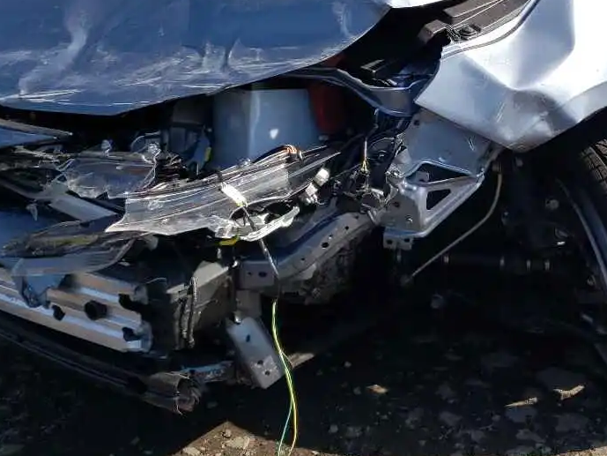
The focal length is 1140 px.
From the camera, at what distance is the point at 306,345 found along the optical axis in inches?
100.0

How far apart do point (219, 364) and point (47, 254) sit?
0.41m

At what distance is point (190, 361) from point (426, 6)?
87 centimetres

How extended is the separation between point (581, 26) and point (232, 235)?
0.84 metres

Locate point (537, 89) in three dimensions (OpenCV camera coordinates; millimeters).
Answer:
(467, -275, 2229)

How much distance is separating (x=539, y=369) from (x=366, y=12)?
1208 millimetres

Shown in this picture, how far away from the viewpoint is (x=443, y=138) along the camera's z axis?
2225 millimetres

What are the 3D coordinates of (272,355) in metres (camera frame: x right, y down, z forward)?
(-0.06, 0.26, 2.39)

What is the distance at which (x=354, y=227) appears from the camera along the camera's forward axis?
7.41 feet

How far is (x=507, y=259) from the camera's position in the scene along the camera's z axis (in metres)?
2.57

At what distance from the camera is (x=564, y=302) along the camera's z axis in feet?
8.64

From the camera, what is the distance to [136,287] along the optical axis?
224cm

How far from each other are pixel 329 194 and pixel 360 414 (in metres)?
0.78

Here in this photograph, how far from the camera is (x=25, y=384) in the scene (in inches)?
123

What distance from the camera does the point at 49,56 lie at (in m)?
2.49

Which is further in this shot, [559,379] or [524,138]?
[559,379]

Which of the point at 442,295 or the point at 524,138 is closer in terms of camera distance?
the point at 524,138

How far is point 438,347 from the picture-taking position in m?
3.12

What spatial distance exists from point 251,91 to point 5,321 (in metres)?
0.80

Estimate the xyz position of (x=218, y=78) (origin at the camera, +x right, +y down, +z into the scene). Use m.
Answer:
(-0.17, -0.29, 2.26)
